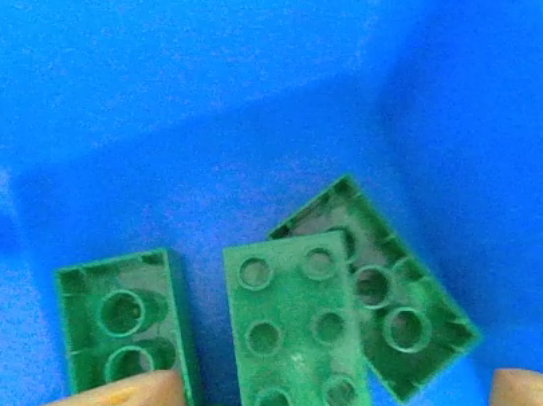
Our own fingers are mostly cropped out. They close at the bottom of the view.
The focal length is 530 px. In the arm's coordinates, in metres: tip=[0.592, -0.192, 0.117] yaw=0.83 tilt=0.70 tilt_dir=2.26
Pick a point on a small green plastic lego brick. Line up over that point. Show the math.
Small green plastic lego brick: pixel (122, 304)
Where the gripper would land: (318, 379)
Gap right in the picture ≈ -0.056 m
Gap up in the picture ≈ 0.019 m
Picture right, in the arm's axes = (cos(yaw), sin(yaw)) = (cos(0.83), sin(0.83)) = (0.675, 0.738)
Picture up, in the arm's axes = (-sin(yaw), cos(yaw)) = (-0.738, 0.675)
Move = gap right * picture right + gap up * picture up = -0.056 * (0.675, 0.738) + 0.019 * (-0.738, 0.675) = (-0.052, -0.029) m
Target = tip + move = (0.592, -0.192) + (-0.052, -0.029) = (0.540, -0.221) m
Distance to move = sqrt((-0.052)^2 + (-0.029)^2) = 0.060 m
Lined up already (within 0.02 m)? 0.060 >= 0.02, so no
